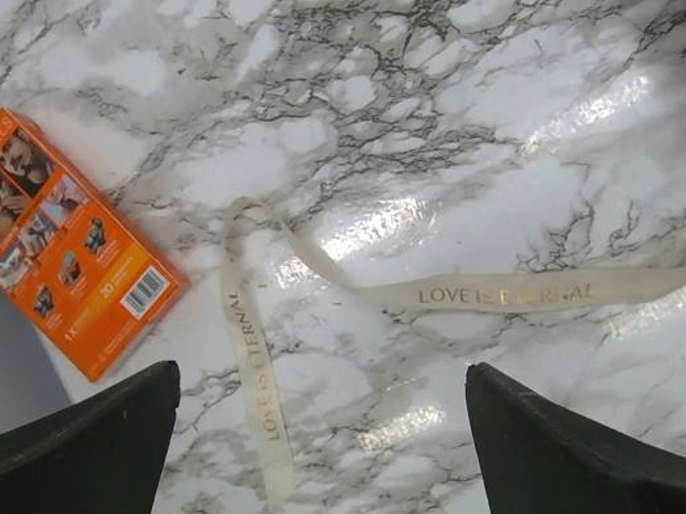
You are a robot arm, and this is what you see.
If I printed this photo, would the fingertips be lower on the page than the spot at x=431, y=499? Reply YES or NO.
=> NO
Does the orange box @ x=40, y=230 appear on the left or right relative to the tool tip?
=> left
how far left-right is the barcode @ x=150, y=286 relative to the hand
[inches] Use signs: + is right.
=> -4.8
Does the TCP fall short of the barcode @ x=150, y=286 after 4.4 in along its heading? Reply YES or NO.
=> YES
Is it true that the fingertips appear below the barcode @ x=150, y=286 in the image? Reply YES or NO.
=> YES
